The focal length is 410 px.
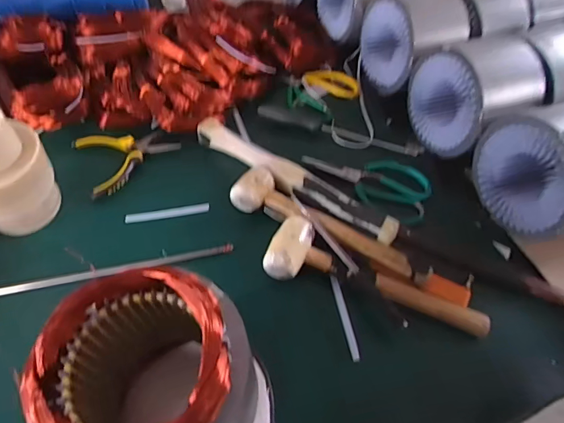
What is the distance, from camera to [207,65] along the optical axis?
0.682 m

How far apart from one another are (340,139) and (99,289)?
0.454 m

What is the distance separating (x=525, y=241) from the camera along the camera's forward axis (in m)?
0.528

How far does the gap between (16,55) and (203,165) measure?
0.387m

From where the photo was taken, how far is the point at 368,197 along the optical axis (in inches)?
22.40

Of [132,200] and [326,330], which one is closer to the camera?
[326,330]

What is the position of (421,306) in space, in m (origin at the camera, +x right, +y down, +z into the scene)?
(0.159, 0.109, 0.473)

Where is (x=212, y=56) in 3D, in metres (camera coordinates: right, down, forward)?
(-0.115, -0.256, 0.677)

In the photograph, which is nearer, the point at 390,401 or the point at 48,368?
the point at 48,368

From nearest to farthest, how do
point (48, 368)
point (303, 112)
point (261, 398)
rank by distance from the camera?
point (48, 368)
point (261, 398)
point (303, 112)

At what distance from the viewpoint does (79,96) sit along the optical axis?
655 millimetres

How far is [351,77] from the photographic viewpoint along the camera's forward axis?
758 millimetres

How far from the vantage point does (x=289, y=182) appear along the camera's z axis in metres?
0.552

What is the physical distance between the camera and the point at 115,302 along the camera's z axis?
32.7cm

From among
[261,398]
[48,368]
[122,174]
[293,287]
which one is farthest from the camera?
[122,174]

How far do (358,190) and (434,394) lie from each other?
0.875ft

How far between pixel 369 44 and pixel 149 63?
0.378 m

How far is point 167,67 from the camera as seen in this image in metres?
0.660

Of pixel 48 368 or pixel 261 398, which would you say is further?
pixel 261 398

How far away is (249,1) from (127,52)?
0.307 meters

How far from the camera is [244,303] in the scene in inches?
21.45

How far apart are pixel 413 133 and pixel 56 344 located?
0.589 m

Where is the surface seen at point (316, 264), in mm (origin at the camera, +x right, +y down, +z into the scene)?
(41, 62, 488)
